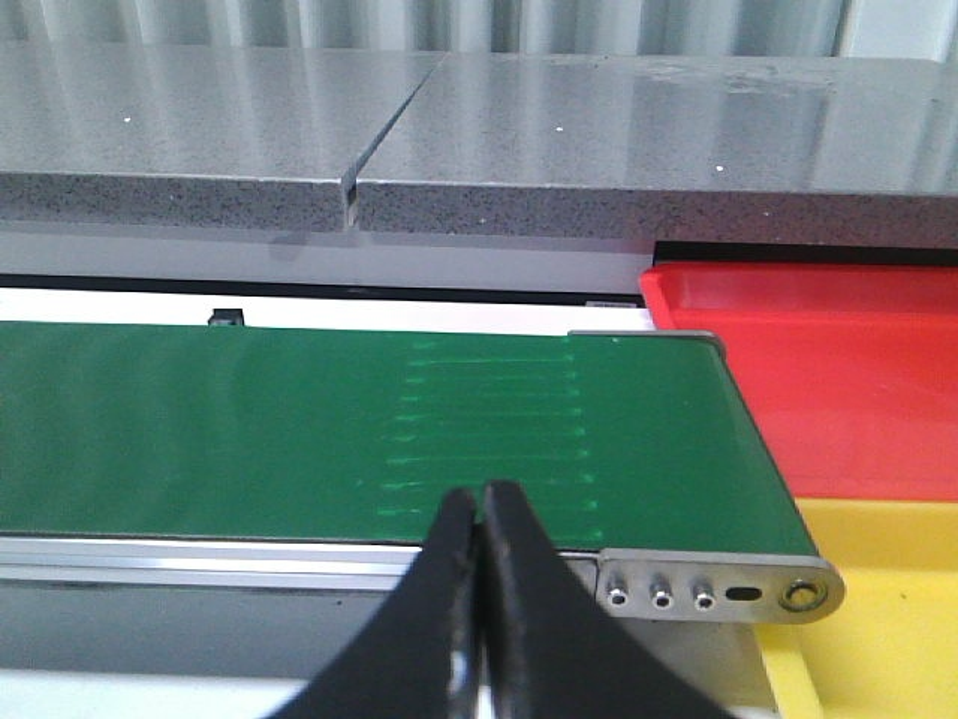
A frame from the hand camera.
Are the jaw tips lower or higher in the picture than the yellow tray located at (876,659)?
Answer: higher
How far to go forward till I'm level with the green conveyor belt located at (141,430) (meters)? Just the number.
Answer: 0.176
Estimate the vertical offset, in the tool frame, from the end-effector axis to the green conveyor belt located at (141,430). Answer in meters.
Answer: down: 0.071
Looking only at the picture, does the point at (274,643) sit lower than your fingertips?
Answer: yes
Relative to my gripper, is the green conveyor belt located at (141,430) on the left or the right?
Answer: left
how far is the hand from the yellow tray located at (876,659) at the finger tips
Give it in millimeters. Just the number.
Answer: 250
